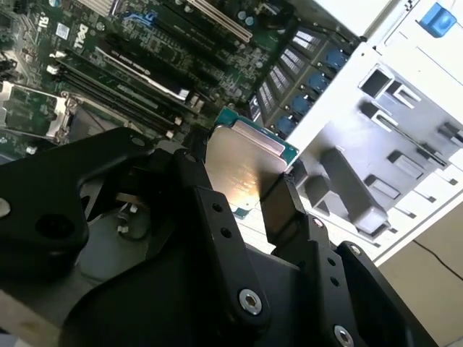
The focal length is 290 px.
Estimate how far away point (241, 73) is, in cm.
32.9
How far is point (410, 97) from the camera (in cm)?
34.0
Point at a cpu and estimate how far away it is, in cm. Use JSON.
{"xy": [246, 163], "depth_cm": 14.4}
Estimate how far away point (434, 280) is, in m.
1.882
